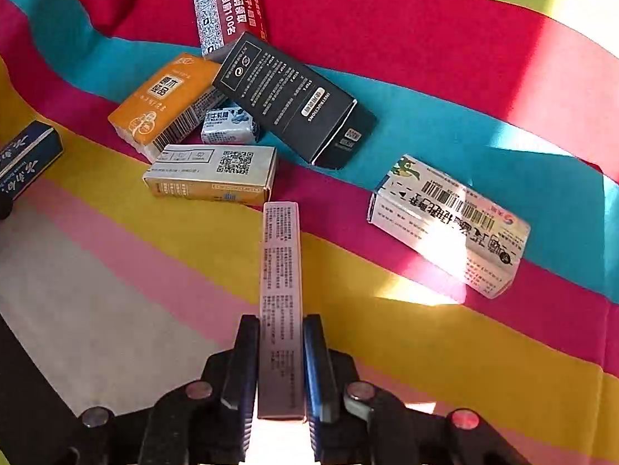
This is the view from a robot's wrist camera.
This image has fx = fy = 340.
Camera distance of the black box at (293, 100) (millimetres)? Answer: 158
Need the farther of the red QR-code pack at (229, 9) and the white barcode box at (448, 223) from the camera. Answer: red QR-code pack
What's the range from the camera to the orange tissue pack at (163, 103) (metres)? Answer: 0.191
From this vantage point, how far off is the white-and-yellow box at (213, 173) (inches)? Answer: 6.7
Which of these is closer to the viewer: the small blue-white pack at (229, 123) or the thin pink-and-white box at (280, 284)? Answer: thin pink-and-white box
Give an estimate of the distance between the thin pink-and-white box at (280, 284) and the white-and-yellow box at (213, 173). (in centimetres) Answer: 7.5
